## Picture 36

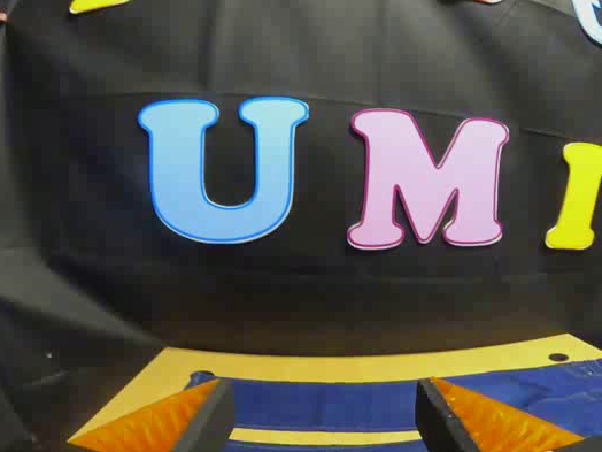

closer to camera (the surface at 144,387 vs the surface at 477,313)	the surface at 144,387
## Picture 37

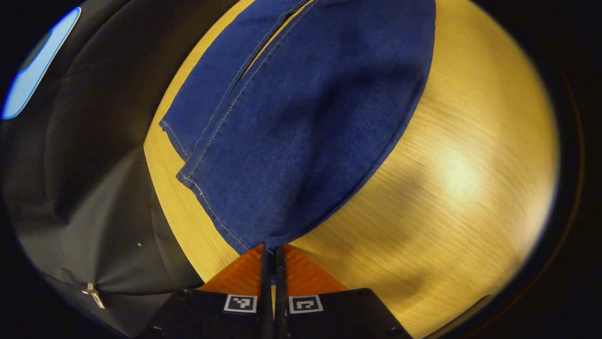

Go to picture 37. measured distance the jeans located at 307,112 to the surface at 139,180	507 millimeters
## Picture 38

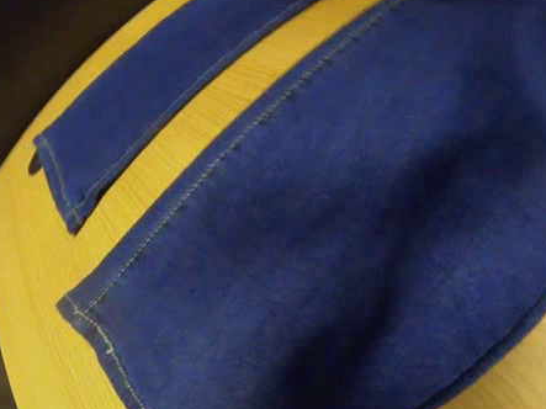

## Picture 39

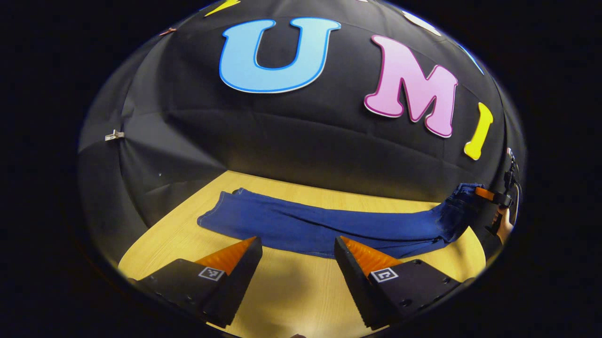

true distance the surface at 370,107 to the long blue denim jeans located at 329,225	374 millimeters
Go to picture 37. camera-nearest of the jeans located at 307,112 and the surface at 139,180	the jeans located at 307,112
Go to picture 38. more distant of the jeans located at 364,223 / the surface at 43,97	the surface at 43,97
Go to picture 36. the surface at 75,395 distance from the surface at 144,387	202 millimeters
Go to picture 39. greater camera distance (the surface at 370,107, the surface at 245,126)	the surface at 245,126
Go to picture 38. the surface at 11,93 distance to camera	395 millimeters
